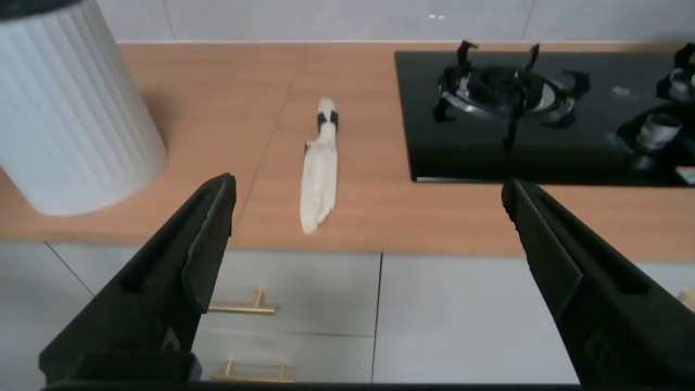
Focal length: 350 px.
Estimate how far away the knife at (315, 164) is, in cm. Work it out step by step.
True size ≈ 4.0 cm
Edge pixels: (303, 164), (337, 166)
Size in the image = √((337 − 303)² + (166 − 164)²) = 34 px
Depth = focal length × true size ÷ size in the image = 350 × 4.0 ÷ 34 = 41.2 cm
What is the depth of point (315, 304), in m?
0.485
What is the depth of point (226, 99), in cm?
55.8
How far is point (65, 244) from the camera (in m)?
0.394
